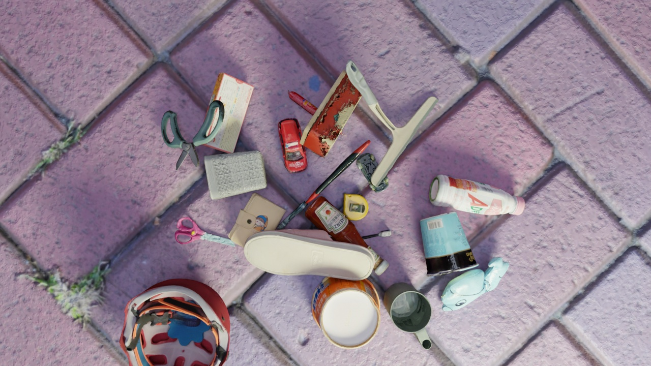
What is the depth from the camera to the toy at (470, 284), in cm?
99.0
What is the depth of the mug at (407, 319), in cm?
97.5
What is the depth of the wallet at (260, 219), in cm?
100.9
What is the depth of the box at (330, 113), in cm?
96.6
